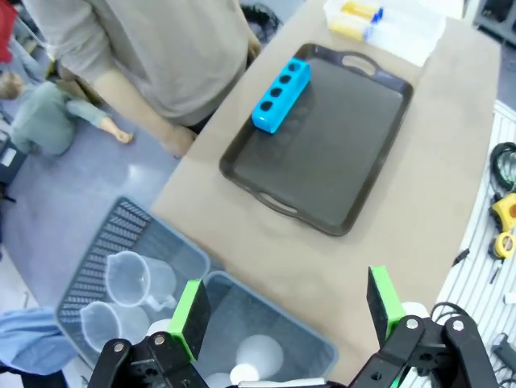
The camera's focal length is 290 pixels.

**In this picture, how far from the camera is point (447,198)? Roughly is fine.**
51 centimeters

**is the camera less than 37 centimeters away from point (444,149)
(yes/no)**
no

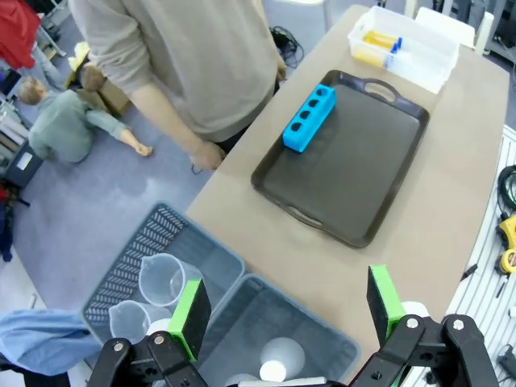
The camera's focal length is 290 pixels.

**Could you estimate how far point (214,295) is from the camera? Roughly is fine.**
57 centimeters

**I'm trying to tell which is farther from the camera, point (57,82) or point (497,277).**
point (57,82)

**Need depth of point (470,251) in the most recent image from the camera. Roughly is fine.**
50 centimeters

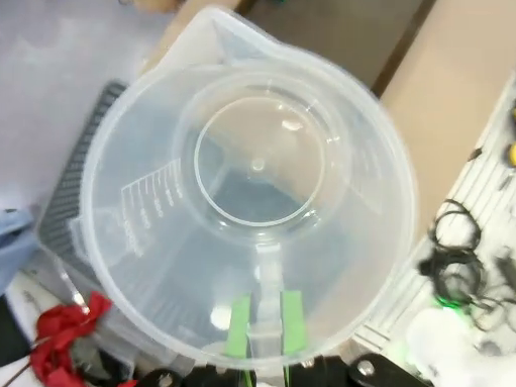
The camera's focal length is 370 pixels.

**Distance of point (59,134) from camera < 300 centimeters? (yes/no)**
yes

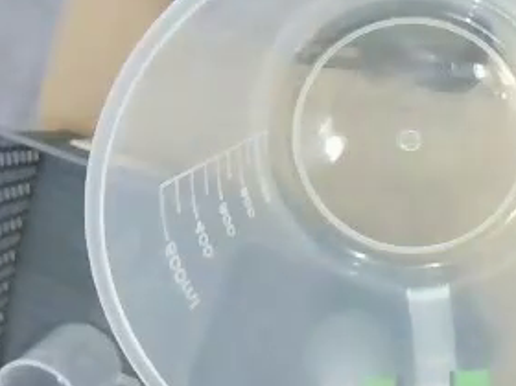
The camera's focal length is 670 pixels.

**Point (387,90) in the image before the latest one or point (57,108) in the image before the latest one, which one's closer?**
point (387,90) in the image before the latest one

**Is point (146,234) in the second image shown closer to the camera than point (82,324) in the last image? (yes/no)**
yes

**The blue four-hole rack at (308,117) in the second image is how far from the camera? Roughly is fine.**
62 centimeters

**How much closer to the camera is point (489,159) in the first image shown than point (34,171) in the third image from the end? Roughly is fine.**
155 centimeters

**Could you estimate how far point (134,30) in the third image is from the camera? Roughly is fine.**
151 centimeters

